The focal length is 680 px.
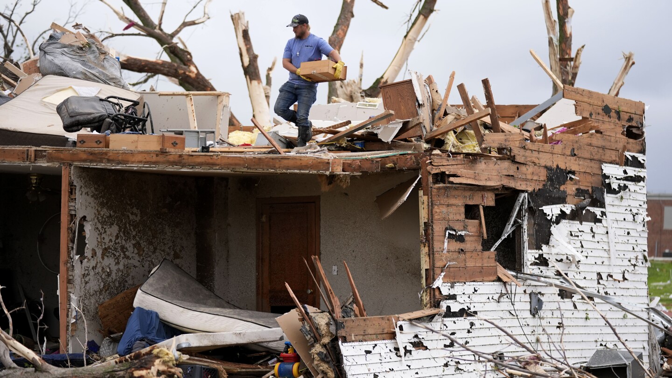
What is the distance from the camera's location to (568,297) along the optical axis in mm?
7766

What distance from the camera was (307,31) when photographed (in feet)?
28.1

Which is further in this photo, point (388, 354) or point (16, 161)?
point (16, 161)

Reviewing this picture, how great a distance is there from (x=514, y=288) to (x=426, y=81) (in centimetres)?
273

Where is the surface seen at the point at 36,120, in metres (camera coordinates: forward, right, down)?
(8.89, -3.91, -0.89)

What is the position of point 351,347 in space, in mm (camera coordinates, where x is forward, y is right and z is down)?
(6270, 140, 1463)

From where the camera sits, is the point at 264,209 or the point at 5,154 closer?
the point at 5,154

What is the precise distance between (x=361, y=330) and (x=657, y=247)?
130ft

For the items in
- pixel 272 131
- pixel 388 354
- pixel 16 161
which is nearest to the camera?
pixel 388 354

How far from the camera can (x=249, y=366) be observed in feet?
24.3

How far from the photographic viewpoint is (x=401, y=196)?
7.69 metres

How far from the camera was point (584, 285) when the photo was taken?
314 inches

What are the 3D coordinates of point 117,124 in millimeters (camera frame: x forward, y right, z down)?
(8250, -2643, -777)

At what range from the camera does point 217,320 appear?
299 inches

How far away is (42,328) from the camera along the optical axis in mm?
10156

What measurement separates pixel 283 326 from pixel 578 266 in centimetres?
356

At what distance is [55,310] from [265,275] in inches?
132

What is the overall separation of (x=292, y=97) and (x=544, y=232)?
3.42 meters

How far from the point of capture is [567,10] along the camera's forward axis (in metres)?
16.7

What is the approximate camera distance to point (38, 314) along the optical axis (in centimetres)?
1050

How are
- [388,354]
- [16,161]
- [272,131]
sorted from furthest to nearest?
[272,131], [16,161], [388,354]

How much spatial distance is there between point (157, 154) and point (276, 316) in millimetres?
2377

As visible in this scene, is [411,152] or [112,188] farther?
[112,188]
